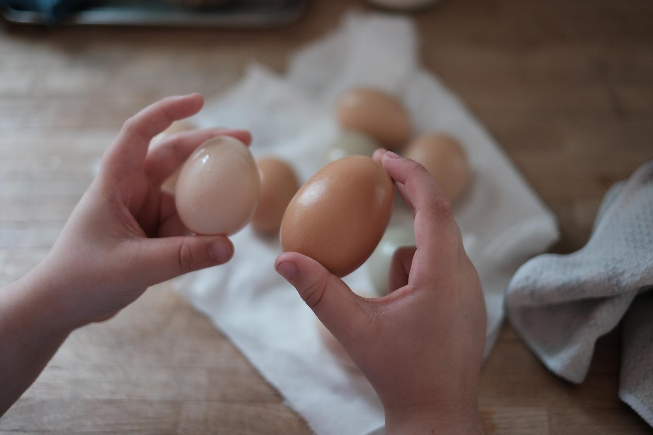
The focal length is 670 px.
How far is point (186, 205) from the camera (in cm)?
39.4
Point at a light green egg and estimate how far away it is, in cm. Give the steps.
Position in the image: (386, 255)
Opposite edges: (374, 288), (402, 226)
Span in the image = √((402 - 374)² + (288 - 226)²) = 68 px
Actual span ≈ 4.8 cm
Distance from the camera = focal length · actual span / span in the image = 670 · 4.8 / 68 = 47.3 cm
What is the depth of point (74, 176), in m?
0.56
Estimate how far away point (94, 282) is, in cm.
38.4
